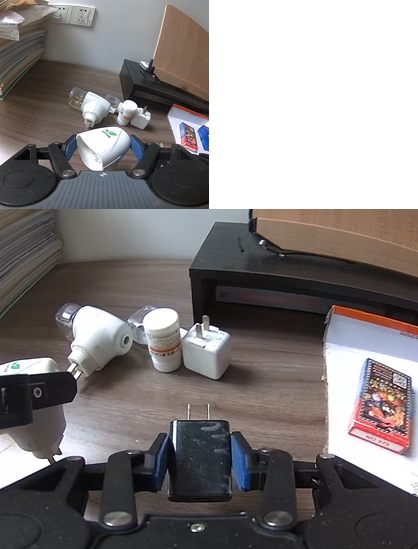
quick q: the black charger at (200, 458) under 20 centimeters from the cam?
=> yes
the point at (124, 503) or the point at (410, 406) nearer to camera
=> the point at (124, 503)
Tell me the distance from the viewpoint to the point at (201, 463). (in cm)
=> approximately 12.6 centimeters
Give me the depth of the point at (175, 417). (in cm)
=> approximately 23.4 centimeters
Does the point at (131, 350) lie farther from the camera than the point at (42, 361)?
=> yes
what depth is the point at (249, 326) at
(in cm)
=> approximately 31.9 centimeters
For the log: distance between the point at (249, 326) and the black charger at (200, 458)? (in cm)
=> approximately 22.3 centimeters
